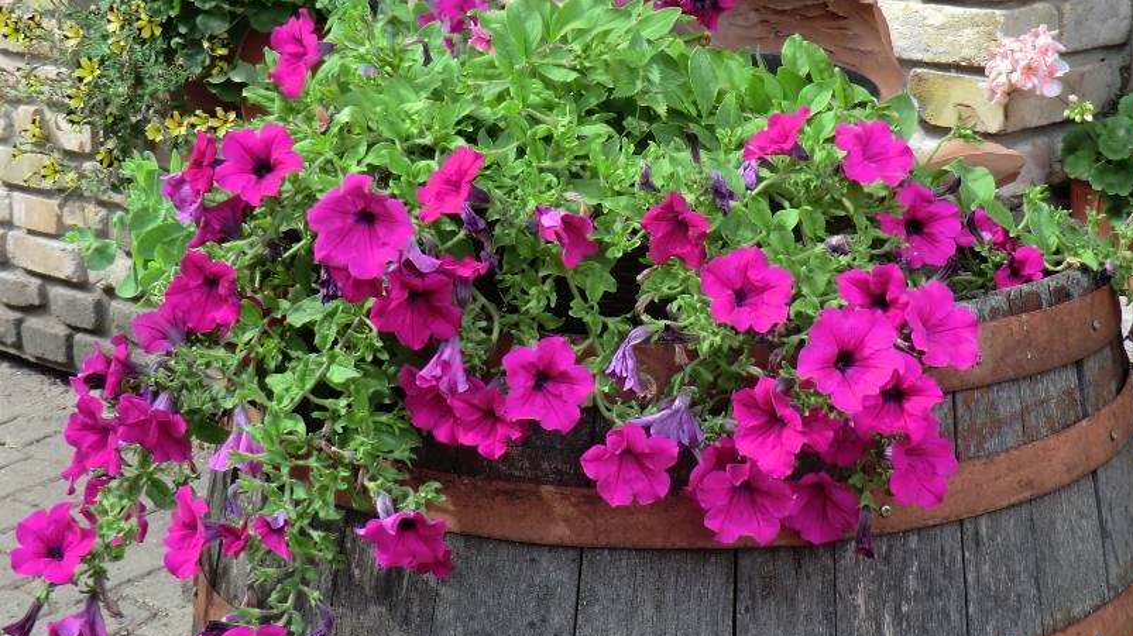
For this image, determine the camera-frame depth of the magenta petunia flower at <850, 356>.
Roughly 157 centimetres.

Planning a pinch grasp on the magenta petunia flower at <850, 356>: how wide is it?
Roughly 7 centimetres.

